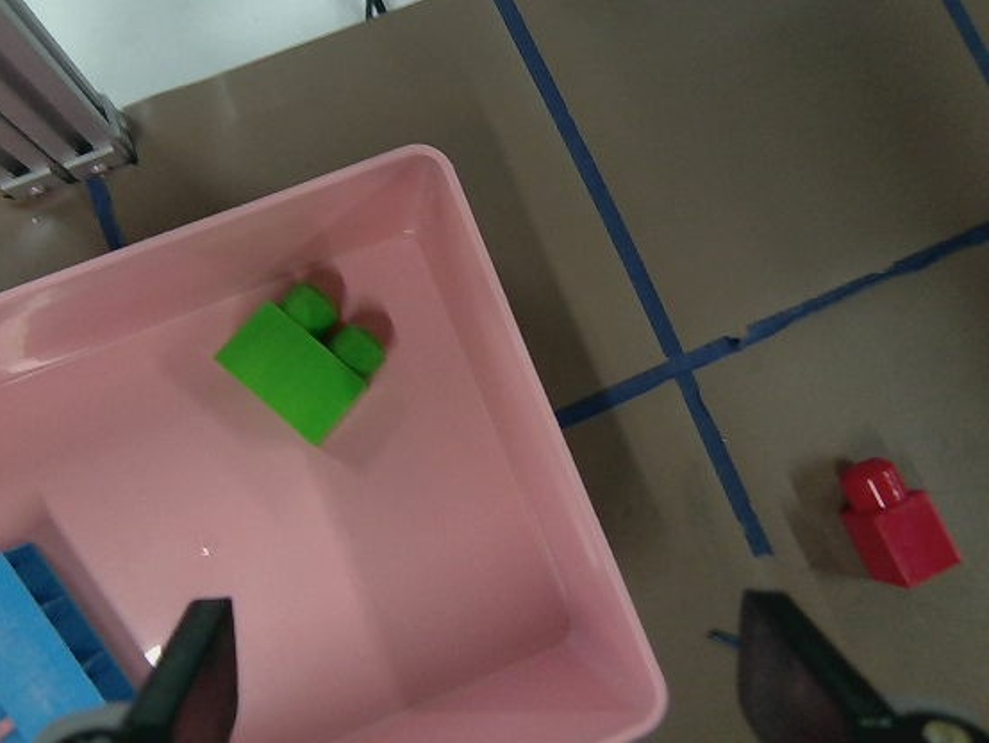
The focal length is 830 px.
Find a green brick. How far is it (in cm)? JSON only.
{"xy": [272, 354], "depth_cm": 38.5}
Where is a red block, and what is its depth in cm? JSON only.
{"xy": [900, 536], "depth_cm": 39.4}
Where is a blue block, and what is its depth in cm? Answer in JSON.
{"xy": [8, 618], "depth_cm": 36.2}
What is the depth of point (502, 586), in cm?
40.7
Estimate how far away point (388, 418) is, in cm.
41.6
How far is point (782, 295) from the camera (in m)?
0.441
